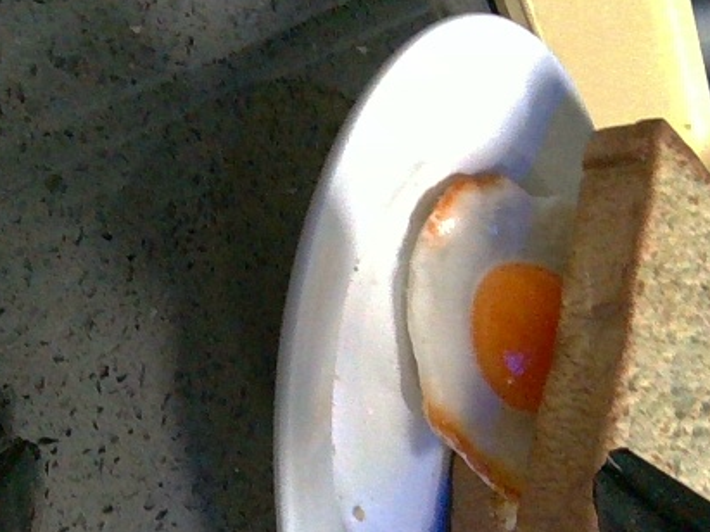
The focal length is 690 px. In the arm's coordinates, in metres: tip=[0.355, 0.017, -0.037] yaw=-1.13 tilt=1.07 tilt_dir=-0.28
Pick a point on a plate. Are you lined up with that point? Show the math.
Plate: pixel (360, 486)
Spot straight below the gripper: (131, 462)
Offset right in the image ≈ 0.069 m
Offset up in the image ≈ -0.006 m
Image right, in the arm's axes = (cos(yaw), sin(yaw)) = (cos(-1.13), sin(-1.13)) = (0.427, -0.904)
Image up, in the arm's axes = (-sin(yaw), cos(yaw)) = (0.904, 0.427)
Move = offset right × image right + offset up × image up = 0.069 × (0.427, -0.904) + (-0.006) × (0.904, 0.427) = (0.024, -0.065) m
Goal = tip + move = (0.355, 0.017) + (0.024, -0.065) = (0.379, -0.048) m
Distance to move = √(0.024² + (-0.065)²) = 0.069 m
Lined up (within 0.02 m)? 0.069 ≥ 0.02, so no
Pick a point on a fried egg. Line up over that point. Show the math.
Fried egg: pixel (488, 332)
Spot straight below the gripper: (131, 462)
Offset right in the image ≈ 0.094 m
Offset up in the image ≈ 0.035 m
Image right, in the arm's axes = (cos(yaw), sin(yaw)) = (cos(-1.13), sin(-1.13)) = (0.427, -0.904)
Image up, in the arm's axes = (-sin(yaw), cos(yaw)) = (0.904, 0.427)
Move = offset right × image right + offset up × image up = 0.094 × (0.427, -0.904) + 0.035 × (0.904, 0.427) = (0.072, -0.070) m
Goal = tip + move = (0.355, 0.017) + (0.072, -0.070) = (0.427, -0.053) m
Distance to move = √(0.072² + (-0.070)²) = 0.100 m
Lined up to begin with (within 0.02 m)? 0.100 ≥ 0.02, so no
